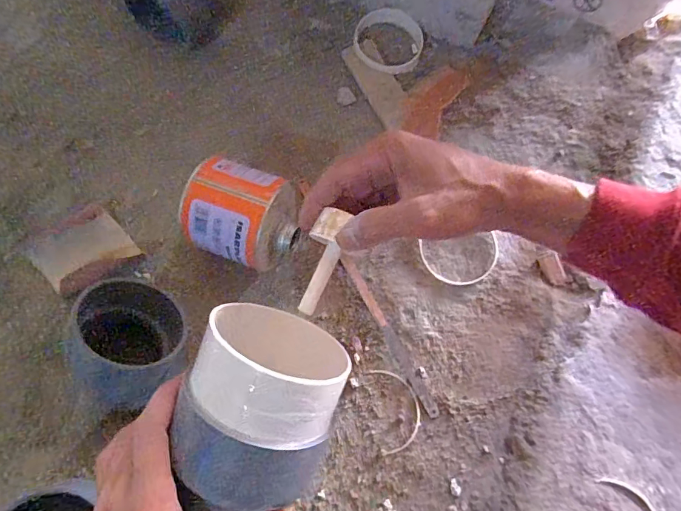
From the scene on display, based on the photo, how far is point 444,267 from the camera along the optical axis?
528 mm

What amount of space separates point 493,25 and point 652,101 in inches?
8.84

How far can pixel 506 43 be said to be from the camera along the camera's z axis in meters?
0.62

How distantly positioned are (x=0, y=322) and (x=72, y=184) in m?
0.18

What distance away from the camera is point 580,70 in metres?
0.62

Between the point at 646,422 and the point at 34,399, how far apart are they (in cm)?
63.7

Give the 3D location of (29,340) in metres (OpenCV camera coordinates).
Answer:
(-0.350, 0.095, 0.491)

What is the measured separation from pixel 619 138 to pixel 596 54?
147 mm

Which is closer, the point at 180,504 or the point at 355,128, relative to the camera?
the point at 180,504

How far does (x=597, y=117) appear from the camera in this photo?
0.59 m

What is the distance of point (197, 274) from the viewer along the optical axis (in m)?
0.52

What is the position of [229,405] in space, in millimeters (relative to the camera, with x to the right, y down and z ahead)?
(-59, 79, 234)

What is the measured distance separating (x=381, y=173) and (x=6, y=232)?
0.49 meters

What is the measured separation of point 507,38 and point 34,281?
67.7 cm

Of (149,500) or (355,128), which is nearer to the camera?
(149,500)

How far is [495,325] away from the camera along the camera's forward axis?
0.52 m

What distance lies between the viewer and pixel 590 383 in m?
0.46

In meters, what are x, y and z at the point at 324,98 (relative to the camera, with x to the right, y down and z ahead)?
(-0.022, -0.206, 0.587)

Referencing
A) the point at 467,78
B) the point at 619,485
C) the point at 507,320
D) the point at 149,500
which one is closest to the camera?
the point at 149,500

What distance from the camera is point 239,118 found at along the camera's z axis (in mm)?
579

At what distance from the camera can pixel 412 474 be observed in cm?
46.1

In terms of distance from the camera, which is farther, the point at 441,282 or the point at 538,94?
the point at 538,94

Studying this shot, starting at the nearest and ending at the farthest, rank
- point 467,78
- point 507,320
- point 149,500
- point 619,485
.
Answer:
point 149,500
point 619,485
point 507,320
point 467,78
